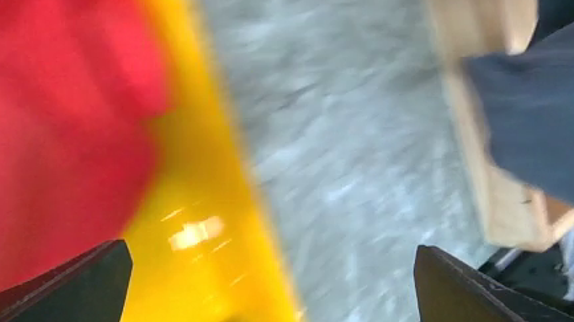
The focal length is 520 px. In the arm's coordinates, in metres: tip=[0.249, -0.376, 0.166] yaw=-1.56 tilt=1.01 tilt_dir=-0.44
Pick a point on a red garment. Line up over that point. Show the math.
Red garment: pixel (17, 73)
Where the gripper would land: (134, 223)
Error right in the image ≈ -0.055 m
Error up in the image ≈ 0.061 m
Image right, in the arm's axes = (cos(yaw), sin(yaw)) = (cos(-1.56), sin(-1.56)) = (0.011, -1.000)
Image up, in the arm's axes = (-sin(yaw), cos(yaw)) = (1.000, 0.011)
Move = error right · image right + error up · image up = -0.055 · (0.011, -1.000) + 0.061 · (1.000, 0.011) = (0.060, 0.056) m
New position = tip + move = (0.249, -0.376) + (0.060, 0.056) = (0.309, -0.320) m
Length of the move = √(0.060² + 0.056²) = 0.082 m
Lined up already (within 0.02 m)? 0.082 ≥ 0.02, so no
